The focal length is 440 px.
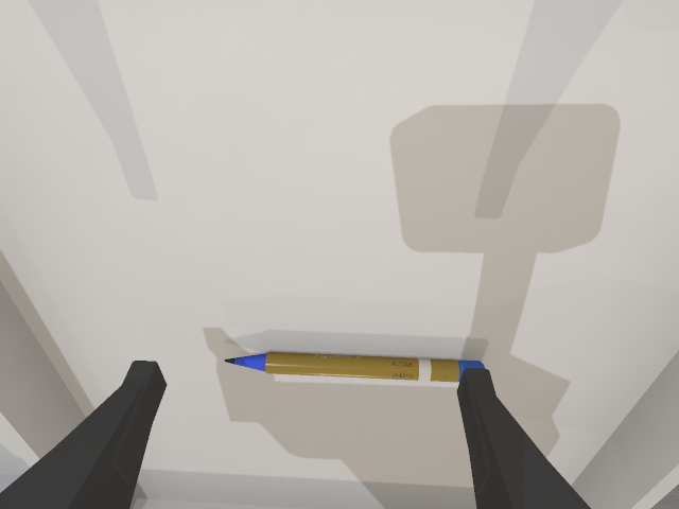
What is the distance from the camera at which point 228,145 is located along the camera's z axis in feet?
0.373

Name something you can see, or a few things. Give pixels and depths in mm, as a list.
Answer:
- tray (344, 238): 131 mm
- pen (358, 366): 159 mm

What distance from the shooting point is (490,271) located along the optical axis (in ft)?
0.448

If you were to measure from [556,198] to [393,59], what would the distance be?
0.059 meters

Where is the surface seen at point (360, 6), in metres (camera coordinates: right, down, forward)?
(0.004, -0.052, 0.093)

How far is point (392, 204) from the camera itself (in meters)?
0.123

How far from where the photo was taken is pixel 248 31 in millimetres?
96

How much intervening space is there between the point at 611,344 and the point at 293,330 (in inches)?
4.44

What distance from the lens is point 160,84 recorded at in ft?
0.343

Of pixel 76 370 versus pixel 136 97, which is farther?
pixel 76 370

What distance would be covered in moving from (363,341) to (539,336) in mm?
62

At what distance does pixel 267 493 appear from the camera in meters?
0.245

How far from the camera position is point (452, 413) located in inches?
7.35

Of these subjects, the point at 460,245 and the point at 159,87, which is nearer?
the point at 159,87

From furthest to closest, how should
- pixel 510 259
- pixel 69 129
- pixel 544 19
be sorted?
pixel 510 259 > pixel 69 129 > pixel 544 19

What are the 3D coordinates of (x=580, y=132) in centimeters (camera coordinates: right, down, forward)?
(5.9, -3.0, 10.7)

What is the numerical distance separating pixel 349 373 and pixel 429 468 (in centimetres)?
9.5

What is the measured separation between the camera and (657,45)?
95 mm
